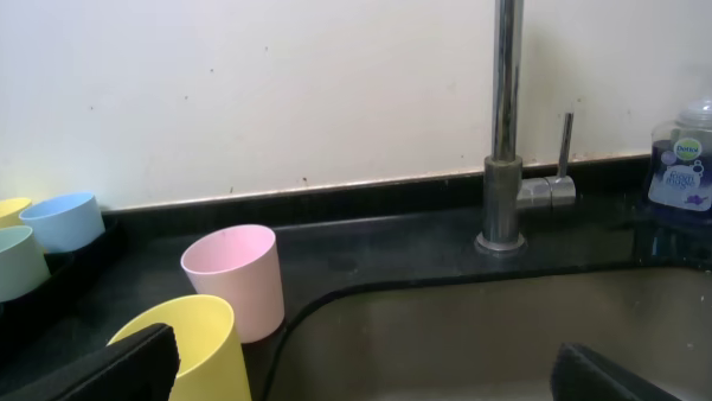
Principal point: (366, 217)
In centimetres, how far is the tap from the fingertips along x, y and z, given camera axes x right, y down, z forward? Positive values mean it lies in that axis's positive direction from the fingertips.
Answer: 14.1, -5.3, 27.6
